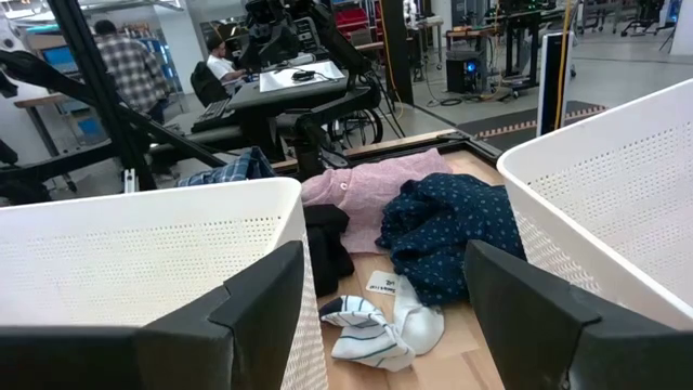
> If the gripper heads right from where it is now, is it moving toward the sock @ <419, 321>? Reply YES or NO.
YES
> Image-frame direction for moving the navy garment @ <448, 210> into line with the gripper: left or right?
left
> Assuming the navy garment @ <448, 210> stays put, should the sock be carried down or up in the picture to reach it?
up
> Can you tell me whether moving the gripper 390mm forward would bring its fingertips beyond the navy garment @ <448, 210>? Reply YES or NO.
YES
